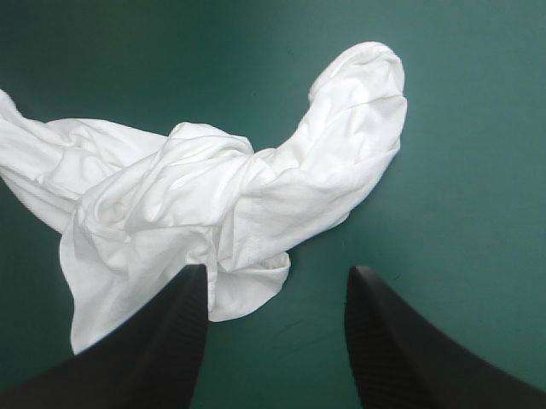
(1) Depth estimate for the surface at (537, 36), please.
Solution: 12.5 inches
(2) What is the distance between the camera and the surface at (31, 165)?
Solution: 15.0 inches
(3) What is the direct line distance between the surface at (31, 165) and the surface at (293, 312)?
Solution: 10.4 inches
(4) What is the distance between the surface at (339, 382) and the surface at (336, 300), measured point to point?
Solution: 2.4 inches
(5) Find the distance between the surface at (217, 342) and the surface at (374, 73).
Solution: 9.6 inches
